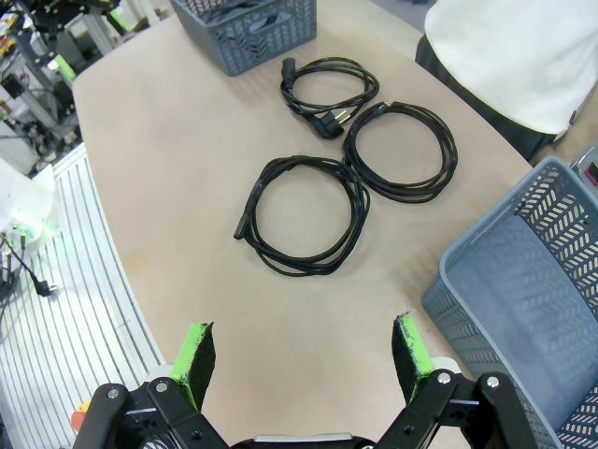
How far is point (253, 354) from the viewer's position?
15.20 inches

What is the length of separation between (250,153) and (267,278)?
0.195 metres

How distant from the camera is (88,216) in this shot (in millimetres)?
662

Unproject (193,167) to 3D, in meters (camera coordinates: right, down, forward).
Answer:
(-0.164, -0.098, 0.501)

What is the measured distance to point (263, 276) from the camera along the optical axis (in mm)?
422

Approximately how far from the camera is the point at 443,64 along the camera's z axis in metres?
0.499

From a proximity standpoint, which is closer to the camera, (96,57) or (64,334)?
(64,334)

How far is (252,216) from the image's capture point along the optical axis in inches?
17.51

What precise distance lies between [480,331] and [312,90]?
0.451 meters

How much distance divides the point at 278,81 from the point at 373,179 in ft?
0.847

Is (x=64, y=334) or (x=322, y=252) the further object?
(x=64, y=334)

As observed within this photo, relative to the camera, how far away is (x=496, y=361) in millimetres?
252

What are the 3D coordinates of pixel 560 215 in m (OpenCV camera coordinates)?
(0.327, -0.019, 0.335)

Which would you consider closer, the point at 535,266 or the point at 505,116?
the point at 535,266

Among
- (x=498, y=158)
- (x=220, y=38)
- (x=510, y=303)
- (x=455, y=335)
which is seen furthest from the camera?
(x=220, y=38)

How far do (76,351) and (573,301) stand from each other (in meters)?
0.862

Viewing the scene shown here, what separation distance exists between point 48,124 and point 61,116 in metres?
0.121

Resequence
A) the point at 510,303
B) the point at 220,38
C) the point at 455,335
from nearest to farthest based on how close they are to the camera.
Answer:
the point at 455,335 < the point at 510,303 < the point at 220,38

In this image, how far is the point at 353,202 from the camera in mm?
440

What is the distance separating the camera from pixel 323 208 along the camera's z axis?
449 mm

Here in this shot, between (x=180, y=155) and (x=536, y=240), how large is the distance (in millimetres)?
554

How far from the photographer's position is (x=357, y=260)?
41.7 centimetres

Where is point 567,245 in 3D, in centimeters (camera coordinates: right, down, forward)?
(35.0, 1.9, 34.3)
